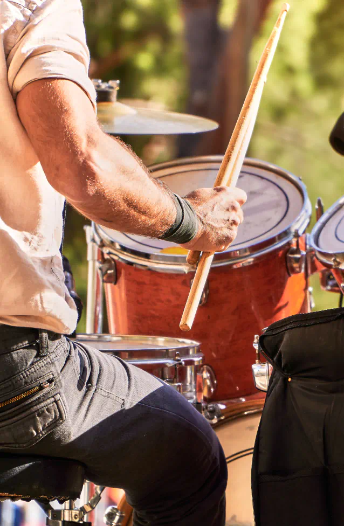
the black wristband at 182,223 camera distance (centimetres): 114.6
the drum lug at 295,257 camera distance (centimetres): 176.6
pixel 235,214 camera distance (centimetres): 124.1
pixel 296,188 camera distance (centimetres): 190.1
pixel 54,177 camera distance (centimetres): 103.7
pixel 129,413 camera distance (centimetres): 116.8
